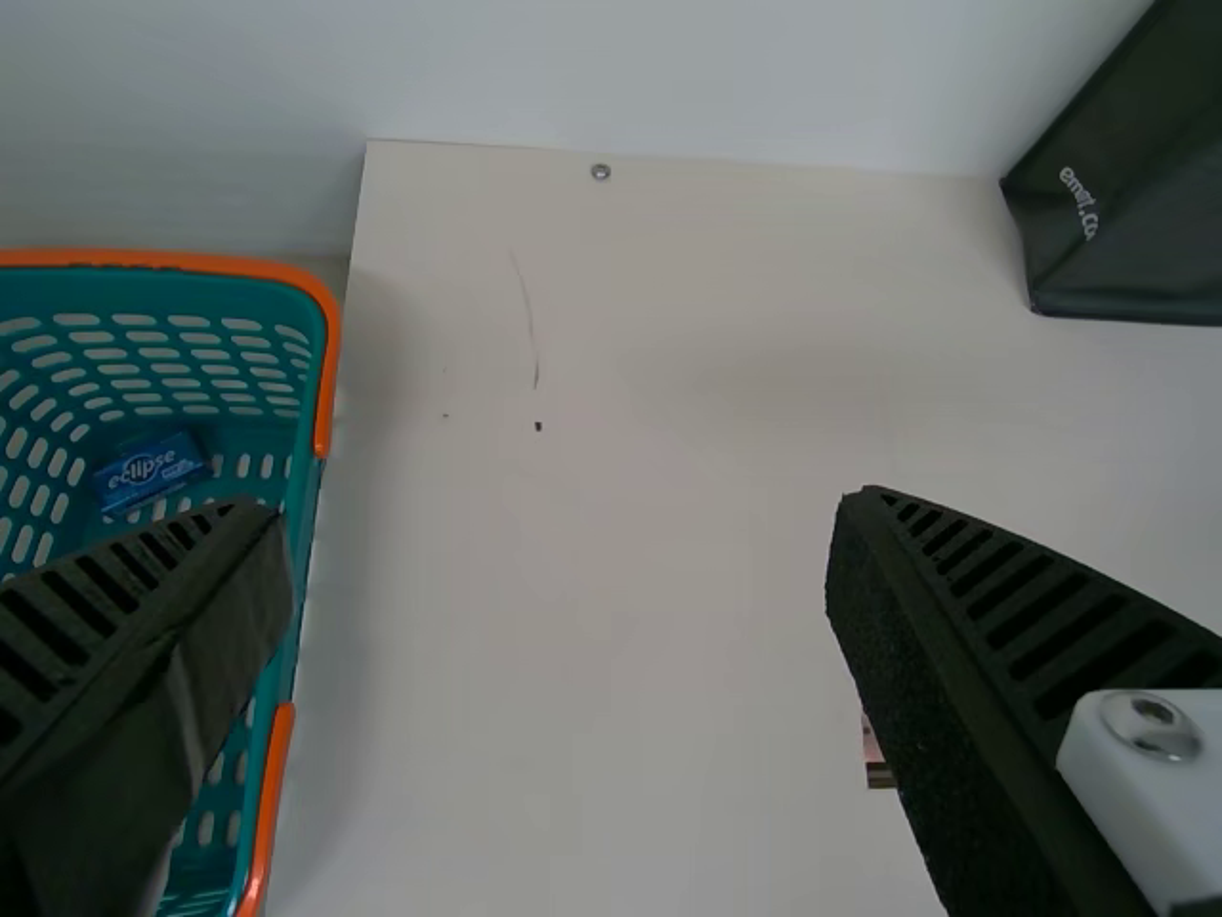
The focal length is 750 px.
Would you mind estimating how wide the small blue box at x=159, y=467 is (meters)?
Around 0.041 meters
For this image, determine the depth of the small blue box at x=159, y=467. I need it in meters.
Around 0.554 meters
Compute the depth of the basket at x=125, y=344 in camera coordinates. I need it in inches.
Around 19.4 inches
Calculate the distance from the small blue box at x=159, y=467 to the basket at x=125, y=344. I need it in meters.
Around 0.105 meters
